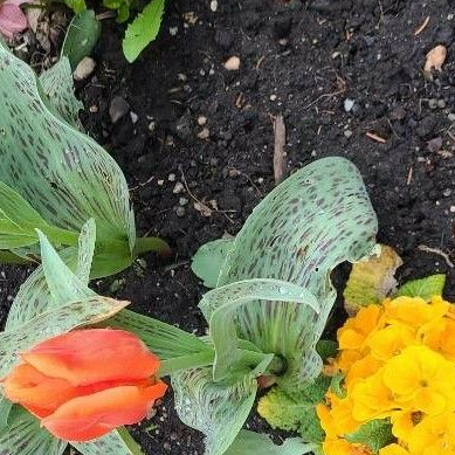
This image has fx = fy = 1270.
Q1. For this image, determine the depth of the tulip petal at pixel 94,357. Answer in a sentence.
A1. The camera depth at the tulip petal at pixel 94,357 is 47.0 cm.

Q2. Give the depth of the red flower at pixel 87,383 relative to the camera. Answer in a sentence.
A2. Seen from the camera, the red flower at pixel 87,383 lies at a depth of 46.5 cm.

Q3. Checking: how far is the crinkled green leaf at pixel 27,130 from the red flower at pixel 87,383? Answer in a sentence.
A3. The real-world distance between the crinkled green leaf at pixel 27,130 and the red flower at pixel 87,383 is approximately 19.7 cm.

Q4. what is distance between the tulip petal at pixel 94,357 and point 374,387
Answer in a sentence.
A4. The vector from the tulip petal at pixel 94,357 to point 374,387 has a length of 16.0 cm.

